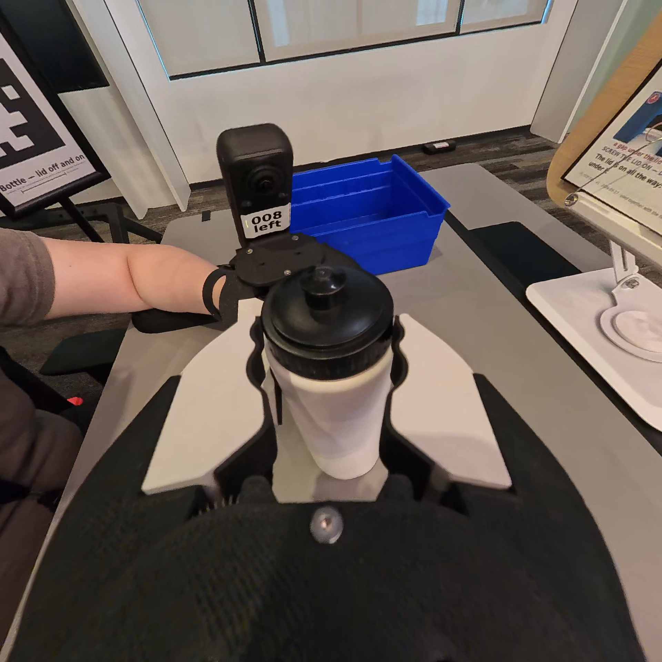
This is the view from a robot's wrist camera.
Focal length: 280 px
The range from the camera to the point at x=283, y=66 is 210.4 cm.
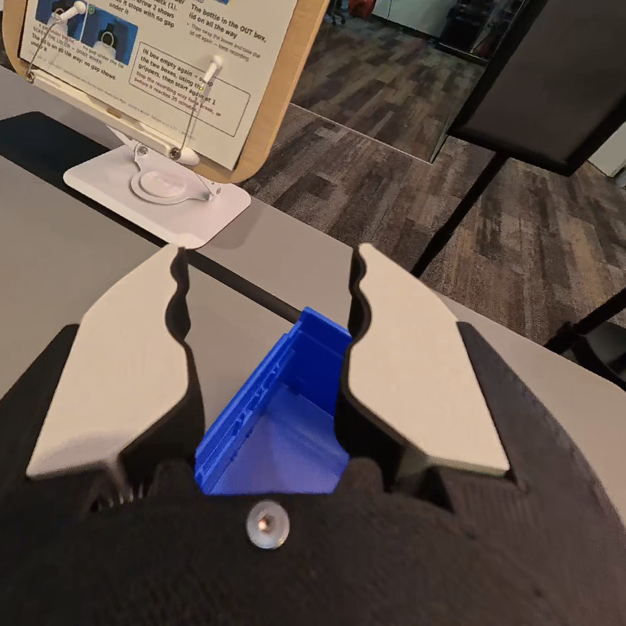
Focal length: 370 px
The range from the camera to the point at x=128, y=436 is 6.5 cm.
